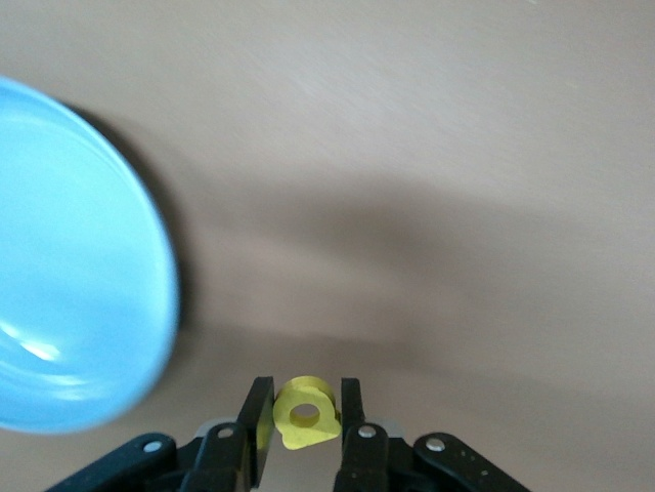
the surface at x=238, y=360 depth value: 240 mm
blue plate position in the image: x=72, y=267
